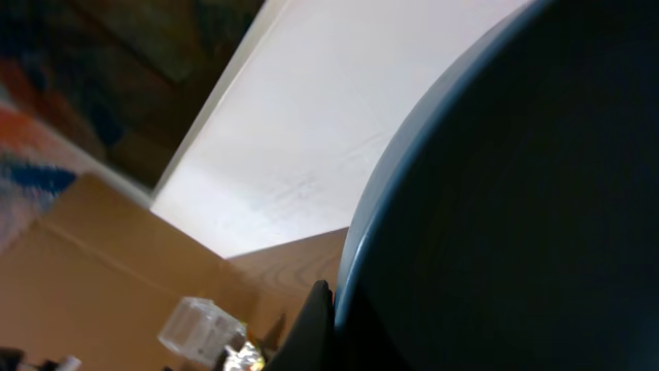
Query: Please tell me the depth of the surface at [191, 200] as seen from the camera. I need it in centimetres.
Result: approximately 100.9 cm
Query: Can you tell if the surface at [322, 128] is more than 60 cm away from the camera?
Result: no
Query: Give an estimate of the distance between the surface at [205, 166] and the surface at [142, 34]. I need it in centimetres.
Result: approximately 104.9 cm
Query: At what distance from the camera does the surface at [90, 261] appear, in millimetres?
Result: approximately 1148 mm
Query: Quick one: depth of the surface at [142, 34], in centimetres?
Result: approximately 145.7 cm
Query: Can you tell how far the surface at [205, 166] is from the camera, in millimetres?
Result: approximately 788 mm
